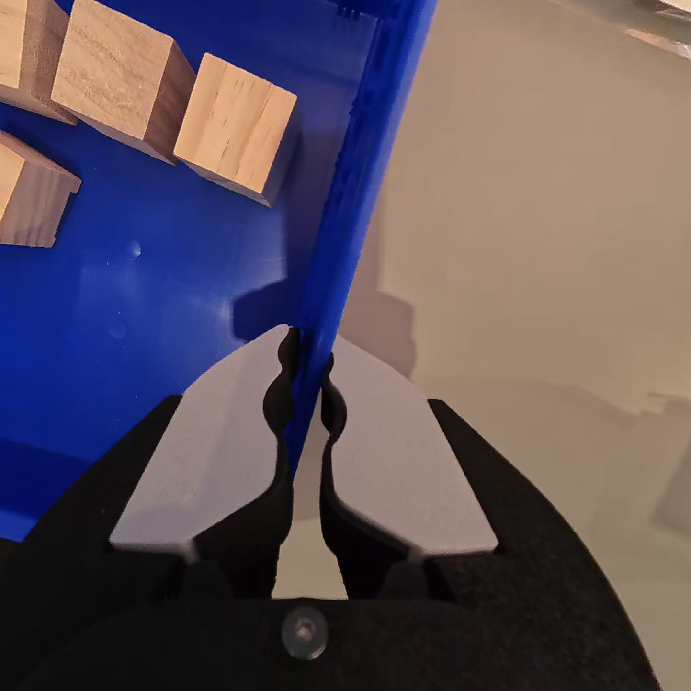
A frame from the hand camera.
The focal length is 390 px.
How far is the spot at pixel (x=330, y=667) from me, looking through this camera?
(1) 4 centimetres (2) 16 centimetres (3) 8 centimetres
Answer: (1)
Tell me the distance from the viewpoint to the spot at pixel (x=322, y=383).
(1) 12 centimetres (2) 17 centimetres
Answer: (1)
Estimate the distance from the camera to the spot at pixel (x=613, y=450).
(1) 24 centimetres (2) 44 centimetres
Answer: (1)
What is the distance between the spot at pixel (x=322, y=383) and the spot at pixel (x=613, y=450), measured point to point?
(1) 21 centimetres (2) 79 centimetres (3) 41 centimetres
Answer: (1)
Which is the more faraway one, the spot at pixel (x=57, y=596) or the spot at pixel (x=539, y=122)?
(1) the spot at pixel (x=57, y=596) (2) the spot at pixel (x=539, y=122)
Answer: (2)
How far back from the lens is the spot at pixel (x=517, y=118)?
(1) 20 centimetres (2) 10 centimetres
Answer: (1)
Camera distance of the spot at pixel (x=28, y=570)?
(1) 5 centimetres (2) 3 centimetres (3) 1 centimetre (4) 2 centimetres
Answer: (1)
Judging from the image, how far is the spot at pixel (x=57, y=596) from the spot at pixel (x=539, y=122)?
(1) 7 centimetres (2) 25 centimetres (3) 48 centimetres (4) 13 centimetres
Answer: (2)
